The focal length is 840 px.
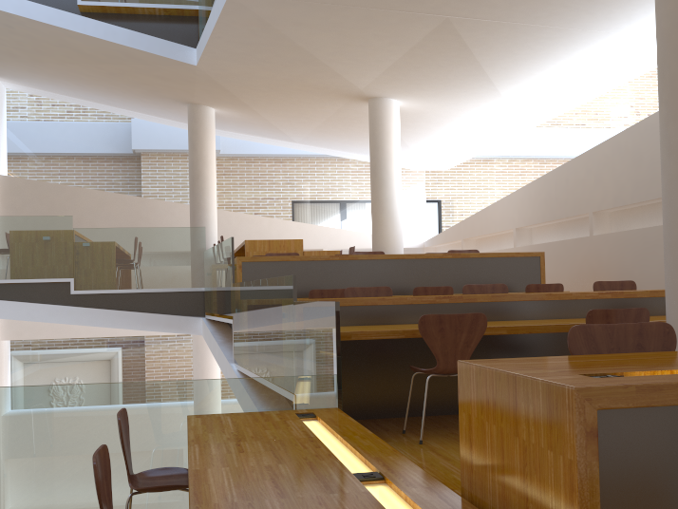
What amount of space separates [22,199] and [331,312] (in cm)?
1154

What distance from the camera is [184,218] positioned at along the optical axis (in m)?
15.0

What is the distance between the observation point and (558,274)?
1012 centimetres

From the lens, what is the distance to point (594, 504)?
1.71 m

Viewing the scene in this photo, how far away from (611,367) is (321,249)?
1344 cm

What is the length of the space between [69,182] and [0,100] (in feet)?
6.03

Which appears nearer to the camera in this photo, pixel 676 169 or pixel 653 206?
pixel 676 169

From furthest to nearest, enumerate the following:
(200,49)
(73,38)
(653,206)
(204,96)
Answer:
(204,96) → (73,38) → (200,49) → (653,206)

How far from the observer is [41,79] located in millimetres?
13879

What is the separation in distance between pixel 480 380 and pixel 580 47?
7.13 m

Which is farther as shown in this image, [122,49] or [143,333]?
[143,333]

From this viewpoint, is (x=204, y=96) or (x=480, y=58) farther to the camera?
(x=204, y=96)

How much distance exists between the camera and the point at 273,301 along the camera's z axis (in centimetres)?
605

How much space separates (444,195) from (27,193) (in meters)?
7.25

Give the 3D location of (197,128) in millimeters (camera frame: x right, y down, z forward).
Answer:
(-2228, -1974, 13288)

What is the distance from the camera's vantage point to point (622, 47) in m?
8.58

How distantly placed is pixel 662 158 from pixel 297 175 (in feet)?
37.6

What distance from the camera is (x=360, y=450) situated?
3106 millimetres

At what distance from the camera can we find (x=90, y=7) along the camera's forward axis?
1062 centimetres

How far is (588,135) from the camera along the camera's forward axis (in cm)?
961

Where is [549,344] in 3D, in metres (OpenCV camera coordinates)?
(1.42, 0.61, 5.65)

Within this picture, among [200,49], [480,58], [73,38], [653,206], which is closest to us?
[653,206]

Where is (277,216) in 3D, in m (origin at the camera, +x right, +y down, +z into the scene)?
(-1.13, -0.71, 15.57)
